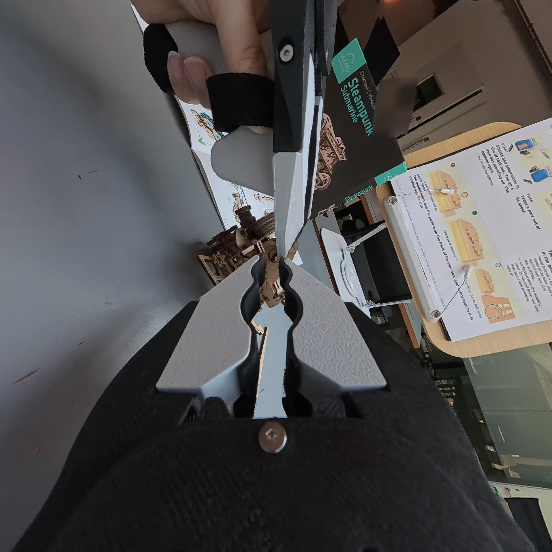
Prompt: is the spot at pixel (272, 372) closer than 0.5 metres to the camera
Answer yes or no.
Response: Yes.

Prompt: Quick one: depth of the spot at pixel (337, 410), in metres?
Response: 0.058 metres.

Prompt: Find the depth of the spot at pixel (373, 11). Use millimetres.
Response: 4746 millimetres.

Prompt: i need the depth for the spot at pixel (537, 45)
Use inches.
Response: 117.3 inches.

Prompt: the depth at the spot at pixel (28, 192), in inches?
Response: 4.7 inches.

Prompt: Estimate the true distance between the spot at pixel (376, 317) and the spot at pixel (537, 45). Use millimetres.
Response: 4070 millimetres.

